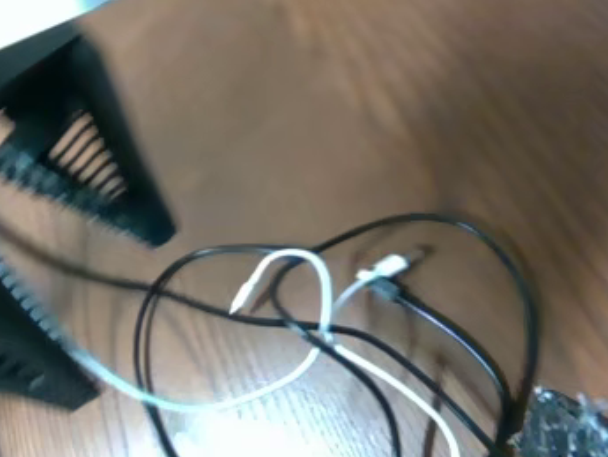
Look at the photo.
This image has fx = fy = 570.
Prompt: What's the depth of point (185, 97) in this frame?
Response: 46.9 cm.

Prompt: What's the range from the camera to point (97, 145)?
Response: 20.8 cm.

Prompt: Say the depth of point (328, 205).
Response: 38.1 cm.

Prompt: How far back from the lens is point (337, 429)?
Response: 32.6 cm.

Prompt: What's the camera depth reading for point (117, 438)?
Response: 37.8 cm.

Prompt: From where this photo was taken, how far away is point (295, 452)?
Response: 33.0 cm.

